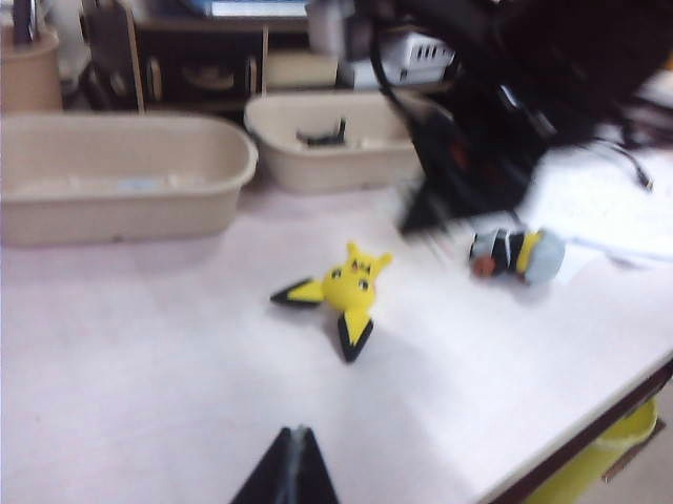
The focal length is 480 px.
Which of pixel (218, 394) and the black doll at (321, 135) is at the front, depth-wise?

Pixel (218, 394).

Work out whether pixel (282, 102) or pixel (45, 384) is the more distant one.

Pixel (282, 102).

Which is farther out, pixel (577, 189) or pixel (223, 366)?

Pixel (577, 189).

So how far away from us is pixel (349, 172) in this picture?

About 15.6 inches.

